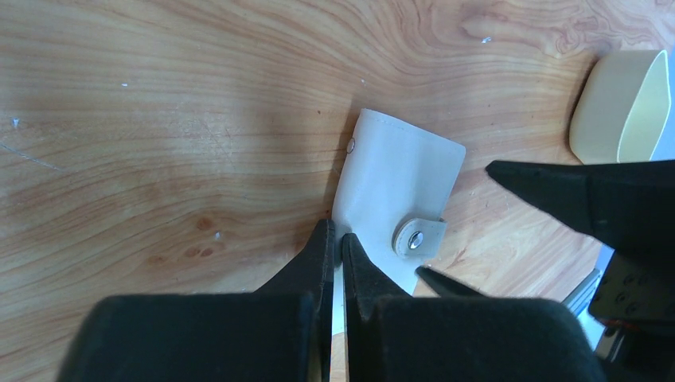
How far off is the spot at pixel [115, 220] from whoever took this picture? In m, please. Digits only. 0.102
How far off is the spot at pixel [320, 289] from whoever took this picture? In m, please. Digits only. 0.084
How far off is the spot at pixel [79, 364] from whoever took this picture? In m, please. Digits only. 0.031
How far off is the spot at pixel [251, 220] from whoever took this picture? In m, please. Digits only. 0.132
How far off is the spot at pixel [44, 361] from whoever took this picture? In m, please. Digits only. 0.101
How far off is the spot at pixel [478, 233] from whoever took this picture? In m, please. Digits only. 0.266
